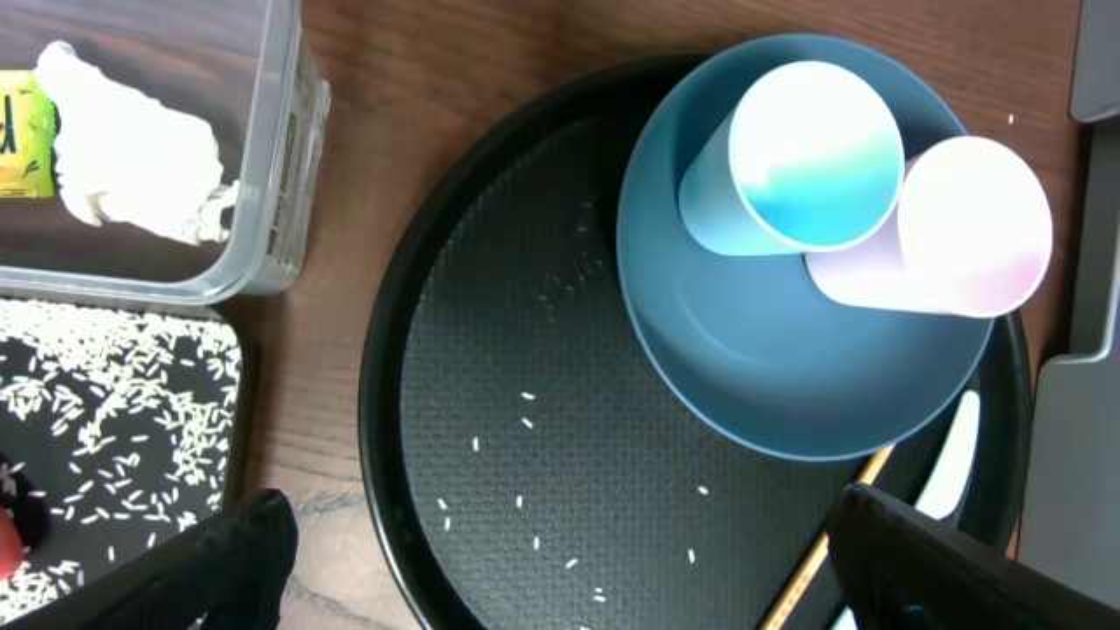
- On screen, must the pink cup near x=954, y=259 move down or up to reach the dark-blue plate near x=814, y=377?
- down
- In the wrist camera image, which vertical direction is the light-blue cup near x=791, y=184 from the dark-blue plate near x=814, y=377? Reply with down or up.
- up
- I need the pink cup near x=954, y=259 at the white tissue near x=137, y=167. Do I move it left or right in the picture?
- left
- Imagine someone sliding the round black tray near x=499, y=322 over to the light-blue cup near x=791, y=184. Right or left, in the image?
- right
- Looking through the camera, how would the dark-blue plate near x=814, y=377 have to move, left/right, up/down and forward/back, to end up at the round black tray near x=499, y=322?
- left 16.6 cm; up 2.9 cm; back 2.0 cm
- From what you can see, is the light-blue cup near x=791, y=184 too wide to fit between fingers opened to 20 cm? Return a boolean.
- false
